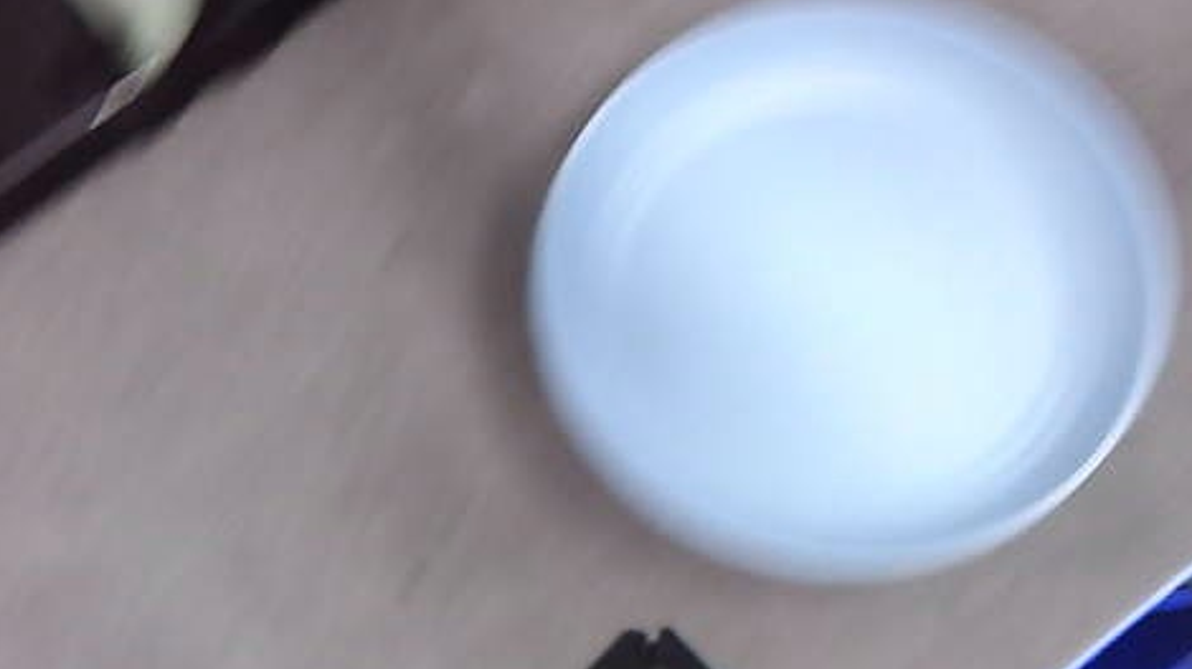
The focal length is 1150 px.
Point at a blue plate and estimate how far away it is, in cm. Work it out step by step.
Location: (853, 280)
Opposite edges: (680, 540), (1021, 30)
Span in the image = √((1021 − 680)² + (540 − 30)²) = 613 px
Actual span ≈ 21.7 cm
Distance from the camera = focal length × actual span ÷ span in the image = 1150 × 21.7 ÷ 613 = 40.7 cm
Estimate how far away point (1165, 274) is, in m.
0.375
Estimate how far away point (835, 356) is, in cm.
38.1
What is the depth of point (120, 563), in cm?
39.6
